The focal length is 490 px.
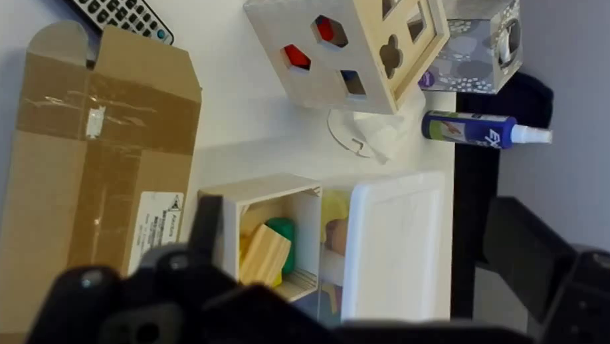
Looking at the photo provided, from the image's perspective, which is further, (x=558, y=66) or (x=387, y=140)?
(x=558, y=66)

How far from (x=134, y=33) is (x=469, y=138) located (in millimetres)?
596

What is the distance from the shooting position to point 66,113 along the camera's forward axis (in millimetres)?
337

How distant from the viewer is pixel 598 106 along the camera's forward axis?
2.43 meters

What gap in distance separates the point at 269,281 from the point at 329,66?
0.25m

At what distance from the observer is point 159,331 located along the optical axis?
0.376ft

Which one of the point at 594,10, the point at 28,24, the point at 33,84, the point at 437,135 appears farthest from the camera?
the point at 594,10

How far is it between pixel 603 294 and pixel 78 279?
0.355 feet

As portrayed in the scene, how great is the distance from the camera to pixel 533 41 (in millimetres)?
2573

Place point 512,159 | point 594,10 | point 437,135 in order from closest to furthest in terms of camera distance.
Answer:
point 437,135
point 594,10
point 512,159

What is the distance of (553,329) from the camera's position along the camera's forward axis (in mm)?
92

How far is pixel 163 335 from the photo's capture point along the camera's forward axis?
11.5cm

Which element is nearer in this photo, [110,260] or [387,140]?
[110,260]

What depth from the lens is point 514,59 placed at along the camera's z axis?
78.0 centimetres

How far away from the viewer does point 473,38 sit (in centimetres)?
71.4

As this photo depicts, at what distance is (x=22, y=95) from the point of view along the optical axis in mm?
323

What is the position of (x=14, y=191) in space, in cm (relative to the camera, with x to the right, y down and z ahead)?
(-20.3, 1.4, 32.5)

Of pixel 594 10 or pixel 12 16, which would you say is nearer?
pixel 12 16

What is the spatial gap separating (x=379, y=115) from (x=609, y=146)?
84.72 inches

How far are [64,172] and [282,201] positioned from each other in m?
0.30

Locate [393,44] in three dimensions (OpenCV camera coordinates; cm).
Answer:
(9.2, -13.4, 51.9)

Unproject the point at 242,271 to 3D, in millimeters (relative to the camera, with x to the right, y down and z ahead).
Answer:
(-69, 108, 528)

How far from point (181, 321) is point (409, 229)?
551mm
